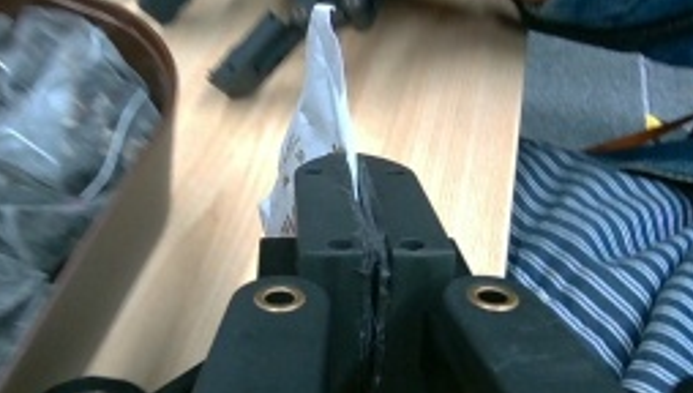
Is point <585, 246> farther from the camera than point <345, 309>?
Options: Yes | No
Yes
Camera distance of point <519, 238>?
Options: 21.9 cm | 31.4 cm
31.4 cm
Need depth of point <421, 334> from the camera.
Options: 37.9 cm | 8.6 cm | 18.1 cm | 79.4 cm
8.6 cm
Tell me which of point <137, 380> and point <274, 124> sits nearer to the lens.
Options: point <274, 124> | point <137, 380>
point <137, 380>
I want to know how far point <386, 383> is from the camera.
Options: 8.8 cm | 13.9 cm | 22.0 cm
8.8 cm
How far apart, point to point, are point <386, 383> and point <585, 246>?
Options: 23.3 cm | 226.3 cm | 106.1 cm | 49.8 cm
23.3 cm
